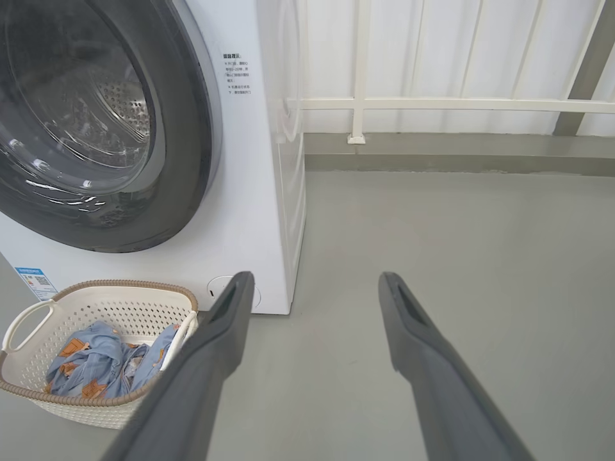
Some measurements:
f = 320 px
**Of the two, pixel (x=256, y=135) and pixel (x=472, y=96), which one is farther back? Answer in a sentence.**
Of the pair pixel (x=256, y=135) and pixel (x=472, y=96), the one farther out is pixel (x=472, y=96).

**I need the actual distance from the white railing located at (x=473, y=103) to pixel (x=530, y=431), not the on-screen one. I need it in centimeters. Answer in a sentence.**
Measured point to point, the white railing located at (x=473, y=103) and pixel (x=530, y=431) are 104.6 centimetres apart.

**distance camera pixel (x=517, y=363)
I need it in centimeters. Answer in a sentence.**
The estimated depth of pixel (x=517, y=363) from the camera is 55.0 centimetres.

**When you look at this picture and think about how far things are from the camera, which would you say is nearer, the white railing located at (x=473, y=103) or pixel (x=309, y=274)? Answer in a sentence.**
Out of the white railing located at (x=473, y=103) and pixel (x=309, y=274), closest to the camera is pixel (x=309, y=274).

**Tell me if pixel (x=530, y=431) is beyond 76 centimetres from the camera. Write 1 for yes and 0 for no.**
0

